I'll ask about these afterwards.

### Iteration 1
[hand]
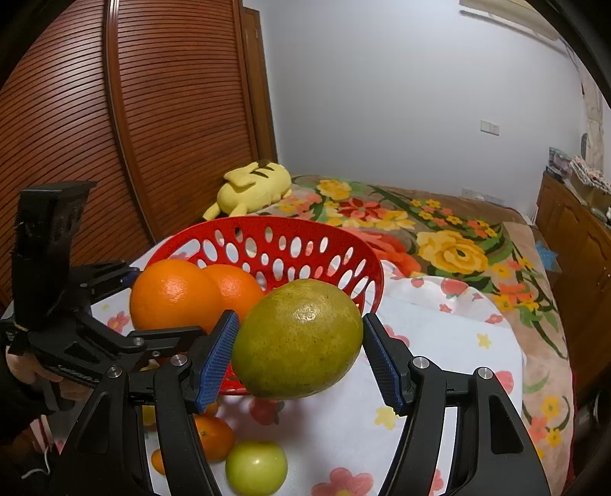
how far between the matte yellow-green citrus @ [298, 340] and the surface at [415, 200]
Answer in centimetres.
122.3 cm
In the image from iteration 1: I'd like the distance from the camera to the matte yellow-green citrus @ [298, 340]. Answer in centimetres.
9.1 cm

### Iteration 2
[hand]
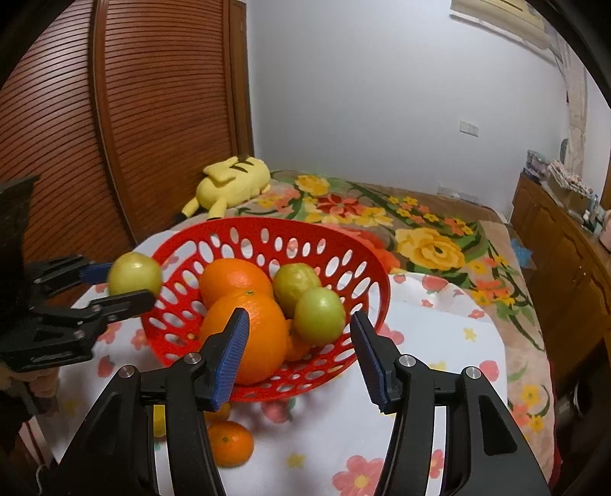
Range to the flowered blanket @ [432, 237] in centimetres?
89.9 cm
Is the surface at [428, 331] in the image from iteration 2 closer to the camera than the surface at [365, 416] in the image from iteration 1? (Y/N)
N
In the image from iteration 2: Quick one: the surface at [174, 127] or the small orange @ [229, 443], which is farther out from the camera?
the surface at [174, 127]
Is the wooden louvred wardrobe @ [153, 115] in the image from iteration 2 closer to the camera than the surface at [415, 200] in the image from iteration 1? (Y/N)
Y
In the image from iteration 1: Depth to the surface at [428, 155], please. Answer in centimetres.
159.4 cm
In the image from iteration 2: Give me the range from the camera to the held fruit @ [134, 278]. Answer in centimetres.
14.5 cm
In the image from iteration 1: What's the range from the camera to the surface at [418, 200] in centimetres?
110.1 cm
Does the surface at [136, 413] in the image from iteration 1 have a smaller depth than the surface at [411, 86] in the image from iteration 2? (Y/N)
Y
